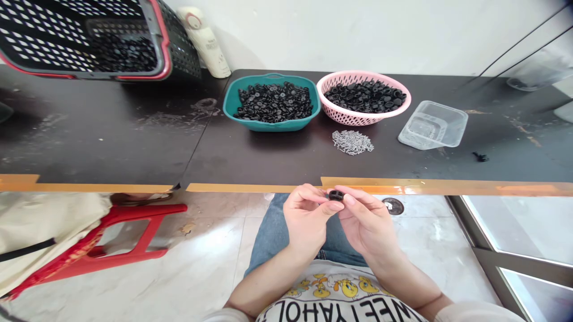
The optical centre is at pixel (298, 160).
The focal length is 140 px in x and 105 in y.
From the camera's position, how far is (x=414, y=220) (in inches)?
41.07

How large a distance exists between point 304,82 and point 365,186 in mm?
375

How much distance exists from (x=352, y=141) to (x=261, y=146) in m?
0.230

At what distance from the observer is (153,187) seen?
0.296m

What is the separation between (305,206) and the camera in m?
0.200

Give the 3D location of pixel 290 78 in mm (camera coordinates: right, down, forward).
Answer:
(-22, -290, 375)

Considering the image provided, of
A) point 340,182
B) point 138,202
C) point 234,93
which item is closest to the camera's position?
point 340,182

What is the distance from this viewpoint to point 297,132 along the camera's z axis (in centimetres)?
38.2

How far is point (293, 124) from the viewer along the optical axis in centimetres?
31.2

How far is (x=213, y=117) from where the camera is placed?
400 millimetres

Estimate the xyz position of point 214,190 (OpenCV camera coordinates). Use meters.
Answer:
(-0.174, 0.080, 0.293)

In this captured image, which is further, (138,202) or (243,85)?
(138,202)

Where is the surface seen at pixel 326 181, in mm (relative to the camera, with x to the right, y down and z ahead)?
(60, 60, 312)

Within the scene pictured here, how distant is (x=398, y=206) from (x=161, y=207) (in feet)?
5.472

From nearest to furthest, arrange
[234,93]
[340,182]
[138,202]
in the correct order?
[340,182], [234,93], [138,202]

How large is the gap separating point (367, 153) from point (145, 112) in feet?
2.082

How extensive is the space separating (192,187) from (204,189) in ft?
0.095

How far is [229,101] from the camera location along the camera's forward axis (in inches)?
12.91

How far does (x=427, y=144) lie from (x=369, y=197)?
32.7 centimetres

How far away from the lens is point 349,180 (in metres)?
0.315

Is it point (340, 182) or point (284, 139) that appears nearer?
point (340, 182)

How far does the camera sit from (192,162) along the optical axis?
0.328 meters
